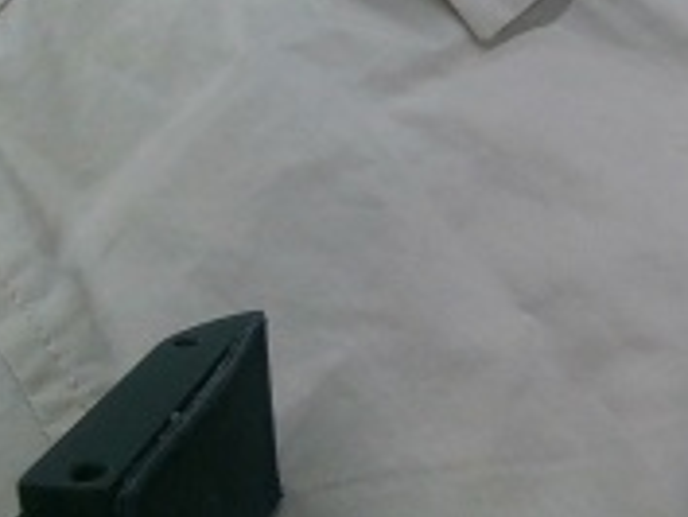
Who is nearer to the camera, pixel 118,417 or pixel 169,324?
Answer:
Pixel 118,417.
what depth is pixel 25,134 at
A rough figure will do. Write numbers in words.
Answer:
Thirteen centimetres.
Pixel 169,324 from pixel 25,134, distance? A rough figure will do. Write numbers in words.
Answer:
Four centimetres.
